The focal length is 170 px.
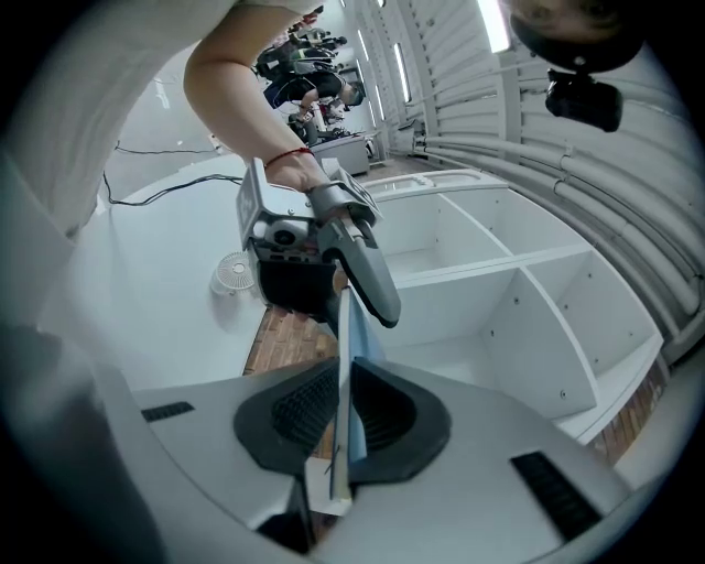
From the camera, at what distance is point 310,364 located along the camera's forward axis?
0.097 m

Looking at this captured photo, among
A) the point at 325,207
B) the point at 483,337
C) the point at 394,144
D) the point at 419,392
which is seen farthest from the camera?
the point at 394,144

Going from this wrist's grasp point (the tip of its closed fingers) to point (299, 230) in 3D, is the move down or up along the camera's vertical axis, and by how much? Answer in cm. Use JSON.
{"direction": "up", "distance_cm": 9.1}

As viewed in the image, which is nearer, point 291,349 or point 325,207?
point 325,207

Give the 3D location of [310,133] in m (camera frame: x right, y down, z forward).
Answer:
(-0.667, -2.368, 2.203)

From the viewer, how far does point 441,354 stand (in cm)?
38.0

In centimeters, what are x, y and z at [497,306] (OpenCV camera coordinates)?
(32.8, 6.5, 30.0)

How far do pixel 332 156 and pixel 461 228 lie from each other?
2.635m

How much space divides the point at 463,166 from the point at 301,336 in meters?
2.354

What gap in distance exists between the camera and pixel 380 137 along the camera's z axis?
103.93 inches

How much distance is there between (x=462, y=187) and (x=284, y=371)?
0.734 meters

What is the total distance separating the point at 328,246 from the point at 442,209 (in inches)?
21.36

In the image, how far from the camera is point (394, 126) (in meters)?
3.180

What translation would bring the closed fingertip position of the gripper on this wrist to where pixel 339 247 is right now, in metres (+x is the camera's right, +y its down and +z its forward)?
(-0.003, -0.081, 0.044)

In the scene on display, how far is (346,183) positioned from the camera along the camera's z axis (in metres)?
0.159

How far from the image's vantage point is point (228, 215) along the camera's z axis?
58.8 centimetres

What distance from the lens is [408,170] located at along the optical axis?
2.264 m

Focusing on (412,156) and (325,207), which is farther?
(412,156)

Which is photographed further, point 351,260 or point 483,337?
point 483,337

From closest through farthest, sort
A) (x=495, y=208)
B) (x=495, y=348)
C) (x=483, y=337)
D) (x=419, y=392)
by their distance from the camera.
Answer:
1. (x=419, y=392)
2. (x=495, y=348)
3. (x=483, y=337)
4. (x=495, y=208)

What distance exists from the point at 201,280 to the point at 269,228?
545 mm

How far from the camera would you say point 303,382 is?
7.3 centimetres

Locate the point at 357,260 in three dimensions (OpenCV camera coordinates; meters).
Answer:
(0.006, -0.015, 0.142)

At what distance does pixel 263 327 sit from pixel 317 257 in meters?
0.645

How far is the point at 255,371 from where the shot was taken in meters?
0.525

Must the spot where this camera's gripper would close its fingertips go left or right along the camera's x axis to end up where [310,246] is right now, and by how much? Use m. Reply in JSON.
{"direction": "left", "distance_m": 0.037}

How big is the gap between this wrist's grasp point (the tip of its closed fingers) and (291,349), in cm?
55.4
